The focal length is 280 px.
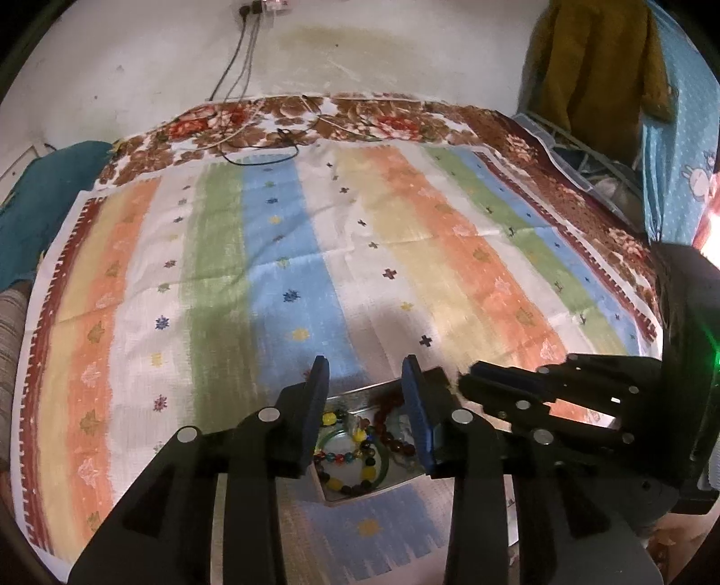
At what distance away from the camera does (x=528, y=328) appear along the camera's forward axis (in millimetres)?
373

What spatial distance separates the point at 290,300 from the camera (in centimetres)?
35.1

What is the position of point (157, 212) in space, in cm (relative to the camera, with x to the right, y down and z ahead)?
(-41.9, -17.2, 42.5)

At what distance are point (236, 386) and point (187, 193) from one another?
0.445 metres

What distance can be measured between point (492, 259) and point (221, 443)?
1.610 feet

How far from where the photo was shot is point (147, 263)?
0.350 meters

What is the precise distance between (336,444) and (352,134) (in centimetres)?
78.0

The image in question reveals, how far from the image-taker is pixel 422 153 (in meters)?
0.705

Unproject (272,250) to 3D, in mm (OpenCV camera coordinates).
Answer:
(-140, -70, 399)

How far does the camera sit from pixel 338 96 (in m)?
0.768

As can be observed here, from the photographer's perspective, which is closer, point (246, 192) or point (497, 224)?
point (246, 192)

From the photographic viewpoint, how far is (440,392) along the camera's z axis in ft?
0.323

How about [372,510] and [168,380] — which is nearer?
[372,510]

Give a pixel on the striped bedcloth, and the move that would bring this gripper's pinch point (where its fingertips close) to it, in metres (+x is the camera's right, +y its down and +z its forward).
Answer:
(288, 252), offset (-0.113, -0.101, 0.268)

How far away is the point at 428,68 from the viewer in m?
0.769

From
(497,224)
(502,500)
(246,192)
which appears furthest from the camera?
(497,224)

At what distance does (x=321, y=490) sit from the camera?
0.168 m

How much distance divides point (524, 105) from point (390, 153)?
938 mm
